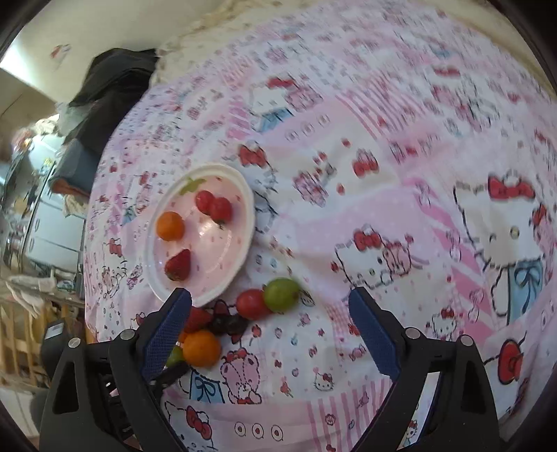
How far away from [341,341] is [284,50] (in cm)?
50.0

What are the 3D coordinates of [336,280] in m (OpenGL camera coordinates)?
(0.057, -0.042, -0.175)

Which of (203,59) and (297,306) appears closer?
(297,306)

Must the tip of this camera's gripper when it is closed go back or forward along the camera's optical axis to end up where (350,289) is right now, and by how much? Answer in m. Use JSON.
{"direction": "forward", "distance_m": 0.039}

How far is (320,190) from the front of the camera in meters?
0.218

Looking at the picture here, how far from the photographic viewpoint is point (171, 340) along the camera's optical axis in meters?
0.083

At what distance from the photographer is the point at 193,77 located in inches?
20.20

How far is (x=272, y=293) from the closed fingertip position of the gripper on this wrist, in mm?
61

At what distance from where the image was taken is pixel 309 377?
0.492 ft

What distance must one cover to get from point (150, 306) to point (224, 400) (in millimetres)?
177

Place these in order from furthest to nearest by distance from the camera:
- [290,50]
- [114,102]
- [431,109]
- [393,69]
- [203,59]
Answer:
[114,102]
[203,59]
[290,50]
[393,69]
[431,109]

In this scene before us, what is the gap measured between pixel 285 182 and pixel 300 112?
103 mm

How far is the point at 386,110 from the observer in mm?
186

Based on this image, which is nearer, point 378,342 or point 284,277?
point 378,342

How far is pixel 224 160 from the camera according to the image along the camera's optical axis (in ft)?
0.940

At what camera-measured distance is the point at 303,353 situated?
165 mm

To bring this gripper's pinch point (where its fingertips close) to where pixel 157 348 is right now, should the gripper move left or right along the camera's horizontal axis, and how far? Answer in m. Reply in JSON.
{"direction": "left", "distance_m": 0.047}

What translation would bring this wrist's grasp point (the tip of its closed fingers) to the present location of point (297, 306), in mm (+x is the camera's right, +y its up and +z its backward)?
(25, -35, -63)

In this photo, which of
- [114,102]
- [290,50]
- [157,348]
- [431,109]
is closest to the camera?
[157,348]

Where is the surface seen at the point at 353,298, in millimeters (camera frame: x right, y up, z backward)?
(43, -35, -102)

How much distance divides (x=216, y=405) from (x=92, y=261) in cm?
42.1

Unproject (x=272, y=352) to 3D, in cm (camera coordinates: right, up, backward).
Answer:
(0.3, -11.4, -17.9)

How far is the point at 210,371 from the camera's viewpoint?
0.188 meters

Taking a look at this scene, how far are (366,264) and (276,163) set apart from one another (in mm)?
155

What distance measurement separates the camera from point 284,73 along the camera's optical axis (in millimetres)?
296

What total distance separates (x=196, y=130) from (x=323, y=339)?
0.403 m

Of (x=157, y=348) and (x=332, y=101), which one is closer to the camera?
(x=157, y=348)
